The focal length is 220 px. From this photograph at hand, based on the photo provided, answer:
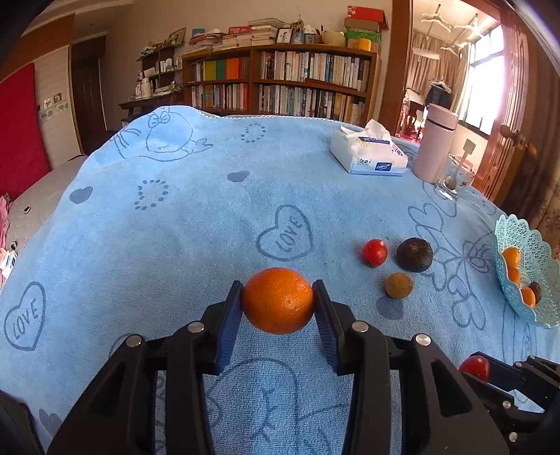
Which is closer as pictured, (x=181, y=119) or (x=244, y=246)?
(x=244, y=246)

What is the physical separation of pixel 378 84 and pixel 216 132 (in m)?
1.219

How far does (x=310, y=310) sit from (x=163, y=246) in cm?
16.3

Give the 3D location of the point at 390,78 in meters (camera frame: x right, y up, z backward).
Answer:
(0.703, 0.951, -0.962)

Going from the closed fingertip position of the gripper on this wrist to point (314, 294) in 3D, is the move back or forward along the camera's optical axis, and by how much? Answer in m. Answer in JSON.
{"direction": "back", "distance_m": 0.022}

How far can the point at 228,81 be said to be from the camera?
4.436 feet

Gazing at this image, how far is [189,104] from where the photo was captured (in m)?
1.650

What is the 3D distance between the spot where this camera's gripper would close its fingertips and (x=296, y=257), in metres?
0.077

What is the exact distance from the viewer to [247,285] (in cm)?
11.0

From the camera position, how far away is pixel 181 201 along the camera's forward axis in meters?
0.249

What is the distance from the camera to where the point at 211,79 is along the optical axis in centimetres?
144.9

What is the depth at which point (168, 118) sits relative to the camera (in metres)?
0.314

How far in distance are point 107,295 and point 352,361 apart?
200 millimetres

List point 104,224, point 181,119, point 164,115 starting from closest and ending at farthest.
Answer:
point 104,224, point 164,115, point 181,119

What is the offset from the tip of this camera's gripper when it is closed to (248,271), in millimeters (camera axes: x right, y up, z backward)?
(-26, -1, -57)

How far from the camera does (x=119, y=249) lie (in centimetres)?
18.0

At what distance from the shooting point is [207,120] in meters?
0.417

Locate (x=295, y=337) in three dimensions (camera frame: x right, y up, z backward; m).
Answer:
(0.013, -0.080, -0.147)

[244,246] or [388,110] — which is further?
[388,110]

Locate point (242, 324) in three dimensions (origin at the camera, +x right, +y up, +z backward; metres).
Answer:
(-0.027, -0.071, -0.151)

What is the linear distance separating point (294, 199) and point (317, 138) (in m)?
0.214

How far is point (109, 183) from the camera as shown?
0.700ft

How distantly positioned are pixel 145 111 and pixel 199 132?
2832mm

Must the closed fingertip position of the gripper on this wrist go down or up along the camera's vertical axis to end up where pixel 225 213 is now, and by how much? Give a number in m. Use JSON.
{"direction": "up", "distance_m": 0.054}

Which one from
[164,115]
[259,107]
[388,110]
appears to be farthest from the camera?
[259,107]

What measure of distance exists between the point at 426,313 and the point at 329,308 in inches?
5.72
